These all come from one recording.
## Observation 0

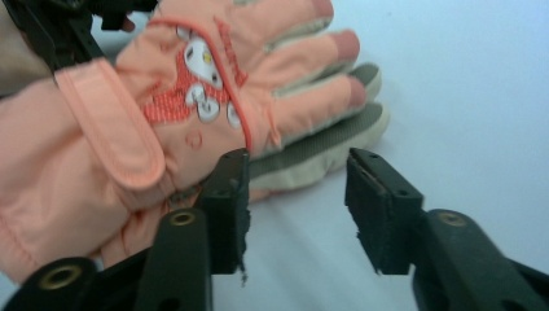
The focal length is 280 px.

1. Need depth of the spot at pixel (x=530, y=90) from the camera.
~20.6 cm.
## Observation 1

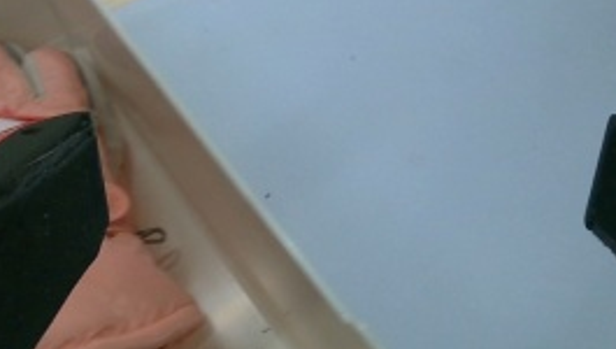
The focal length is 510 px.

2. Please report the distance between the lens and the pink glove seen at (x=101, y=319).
~17.7 cm.
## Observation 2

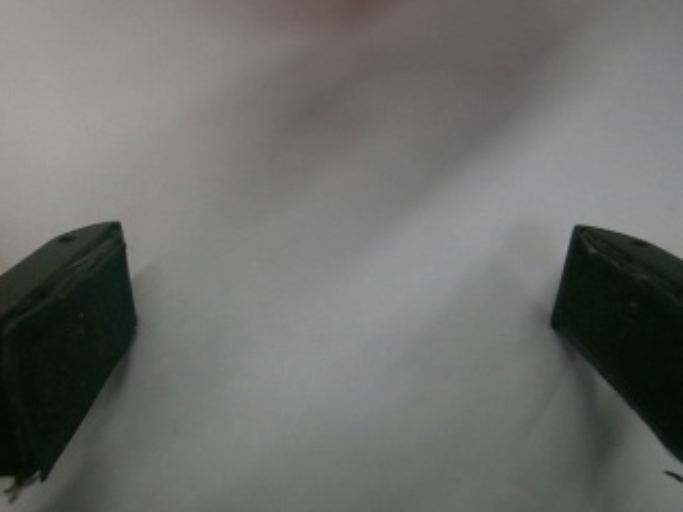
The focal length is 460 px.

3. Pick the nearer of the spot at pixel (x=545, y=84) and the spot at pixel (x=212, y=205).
The spot at pixel (x=212, y=205).
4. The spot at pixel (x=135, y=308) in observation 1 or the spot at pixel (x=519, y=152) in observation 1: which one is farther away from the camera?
The spot at pixel (x=519, y=152) in observation 1.
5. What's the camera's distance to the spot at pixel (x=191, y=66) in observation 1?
~32.7 cm.
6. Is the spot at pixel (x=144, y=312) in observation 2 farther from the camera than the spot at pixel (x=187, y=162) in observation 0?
No.
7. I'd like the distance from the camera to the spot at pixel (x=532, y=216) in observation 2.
~11.4 cm.
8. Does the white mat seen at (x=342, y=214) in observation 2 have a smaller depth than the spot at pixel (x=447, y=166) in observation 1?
Yes.
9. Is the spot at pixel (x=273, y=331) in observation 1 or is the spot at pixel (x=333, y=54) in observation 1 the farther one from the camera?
The spot at pixel (x=333, y=54) in observation 1.
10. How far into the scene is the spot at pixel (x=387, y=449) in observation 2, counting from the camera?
~9.0 cm.
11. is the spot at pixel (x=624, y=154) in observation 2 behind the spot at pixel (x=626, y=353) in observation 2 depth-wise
Yes.
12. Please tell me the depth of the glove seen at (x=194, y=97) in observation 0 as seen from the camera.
~13.3 cm.
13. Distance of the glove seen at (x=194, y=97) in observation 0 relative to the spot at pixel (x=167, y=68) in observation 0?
~2.0 cm.
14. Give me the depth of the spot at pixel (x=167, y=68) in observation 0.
~13.5 cm.
